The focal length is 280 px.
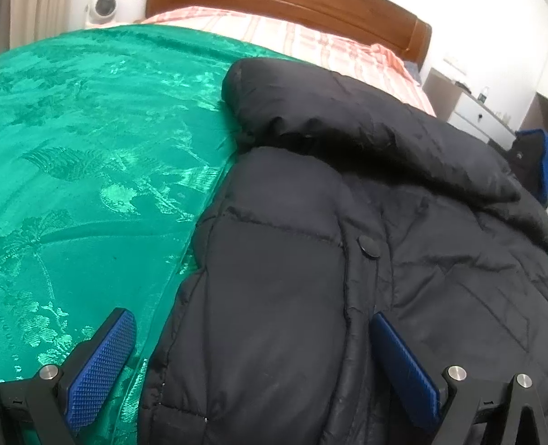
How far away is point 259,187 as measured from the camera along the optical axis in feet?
0.458

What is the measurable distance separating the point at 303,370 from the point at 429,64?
229.3cm

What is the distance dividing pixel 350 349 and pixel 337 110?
0.165 meters

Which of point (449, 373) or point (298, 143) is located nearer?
point (449, 373)

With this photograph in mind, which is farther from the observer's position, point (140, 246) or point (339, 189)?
point (339, 189)

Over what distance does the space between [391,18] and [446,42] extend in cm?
53.1

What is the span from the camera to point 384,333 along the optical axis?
0.091 meters

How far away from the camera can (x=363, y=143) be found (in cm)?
19.2

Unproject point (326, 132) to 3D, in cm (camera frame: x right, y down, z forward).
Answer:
(3.6, -6.1, 18.2)

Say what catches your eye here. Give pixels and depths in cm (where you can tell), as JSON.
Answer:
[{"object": "shiny green cover", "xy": [27, 188], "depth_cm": 12.9}, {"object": "small white fan", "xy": [103, 7]}]

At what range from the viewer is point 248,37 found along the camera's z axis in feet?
3.588

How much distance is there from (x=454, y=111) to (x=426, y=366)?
1.871m

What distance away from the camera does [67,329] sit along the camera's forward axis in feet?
0.278

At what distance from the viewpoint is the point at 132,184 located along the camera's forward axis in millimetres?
161

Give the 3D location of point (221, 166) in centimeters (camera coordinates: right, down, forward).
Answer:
(-3.9, -4.2, 20.3)

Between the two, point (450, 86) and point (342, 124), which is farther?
point (450, 86)

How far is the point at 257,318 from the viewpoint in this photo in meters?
0.086

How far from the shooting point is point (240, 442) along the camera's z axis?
2.32 inches
